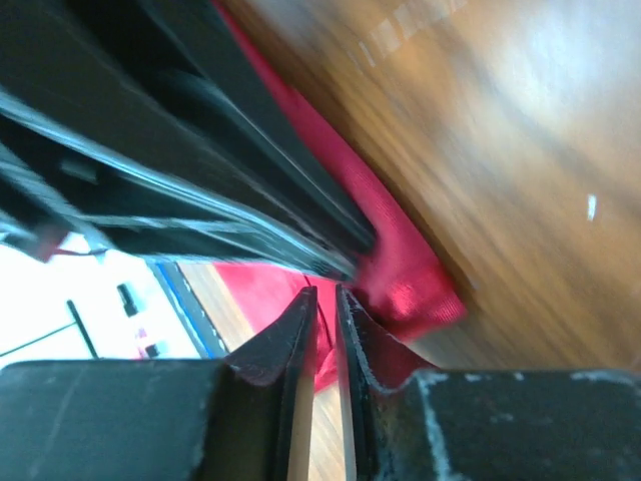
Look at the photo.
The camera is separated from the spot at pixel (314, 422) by 25.9 cm.
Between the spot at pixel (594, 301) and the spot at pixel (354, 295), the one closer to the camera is the spot at pixel (594, 301).
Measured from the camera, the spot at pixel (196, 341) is 44.6 cm away.
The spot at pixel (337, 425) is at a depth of 23.0 cm.
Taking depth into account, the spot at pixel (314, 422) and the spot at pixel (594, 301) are 21.3 cm apart.
